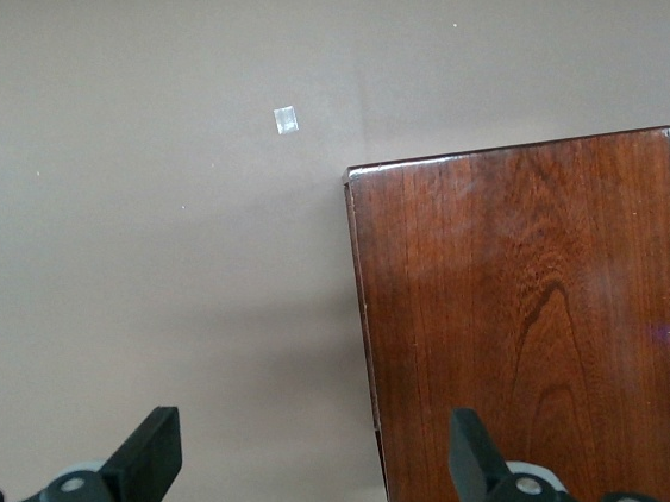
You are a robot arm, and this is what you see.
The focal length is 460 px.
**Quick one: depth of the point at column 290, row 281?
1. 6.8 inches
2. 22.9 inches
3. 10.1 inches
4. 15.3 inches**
2

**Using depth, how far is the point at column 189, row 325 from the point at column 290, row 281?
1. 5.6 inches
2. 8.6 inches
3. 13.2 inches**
1

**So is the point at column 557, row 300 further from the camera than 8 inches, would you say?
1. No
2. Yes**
2

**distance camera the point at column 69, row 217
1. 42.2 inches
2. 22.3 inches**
2

